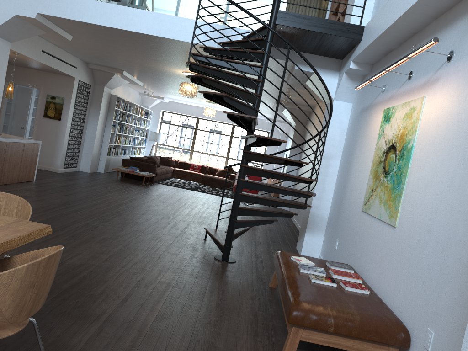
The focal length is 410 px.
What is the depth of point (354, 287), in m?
3.608
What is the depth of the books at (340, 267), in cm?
427.4
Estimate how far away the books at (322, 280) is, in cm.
365.9
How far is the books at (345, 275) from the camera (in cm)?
395.6
